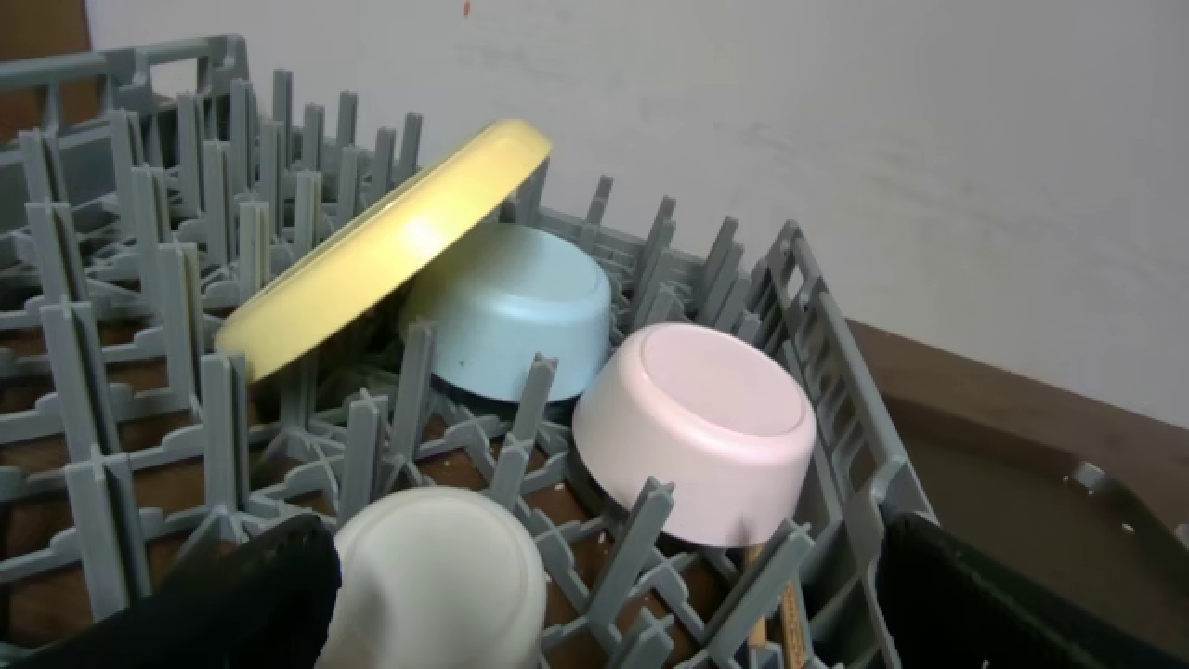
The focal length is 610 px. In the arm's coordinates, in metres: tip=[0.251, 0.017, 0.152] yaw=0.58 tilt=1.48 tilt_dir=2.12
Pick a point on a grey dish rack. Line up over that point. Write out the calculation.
Grey dish rack: pixel (117, 223)
Spot straight below the gripper: below the image
Gap right in the image ≈ -0.269 m
Gap up in the image ≈ 0.290 m
Image right, in the arm's axes = (cos(yaw), sin(yaw)) = (cos(0.58), sin(0.58)) = (0.836, 0.548)
Image up, in the arm's axes = (-sin(yaw), cos(yaw)) = (-0.548, 0.836)
Move = gap right × image right + gap up × image up = -0.269 × (0.836, 0.548) + 0.290 × (-0.548, 0.836) = (-0.384, 0.095) m
New position = tip + move = (0.251, 0.017) + (-0.384, 0.095) = (-0.133, 0.112) m
Distance to move = √((-0.384)² + 0.095²) = 0.396 m
Lined up before the move (within 0.02 m)? 0.396 ≥ 0.02, so no
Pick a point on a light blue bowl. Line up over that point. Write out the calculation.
Light blue bowl: pixel (509, 294)
Spot straight below the gripper: below the image
Gap right in the image ≈ -0.023 m
Gap up in the image ≈ 0.189 m
Image right, in the arm's axes = (cos(yaw), sin(yaw)) = (cos(0.58), sin(0.58)) = (0.836, 0.548)
Image up, in the arm's axes = (-sin(yaw), cos(yaw)) = (-0.548, 0.836)
Move = gap right × image right + gap up × image up = -0.023 × (0.836, 0.548) + 0.189 × (-0.548, 0.836) = (-0.123, 0.145) m
New position = tip + move = (0.251, 0.017) + (-0.123, 0.145) = (0.128, 0.162) m
Distance to move = √((-0.123)² + 0.145²) = 0.190 m
Lined up before the move (within 0.02 m)? 0.190 ≥ 0.02, so no
